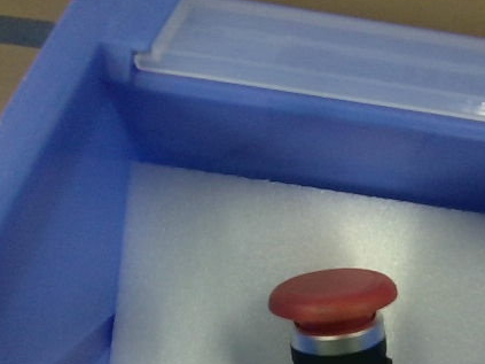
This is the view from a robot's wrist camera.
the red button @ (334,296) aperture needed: 3.7 centimetres
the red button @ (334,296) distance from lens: 15.5 centimetres
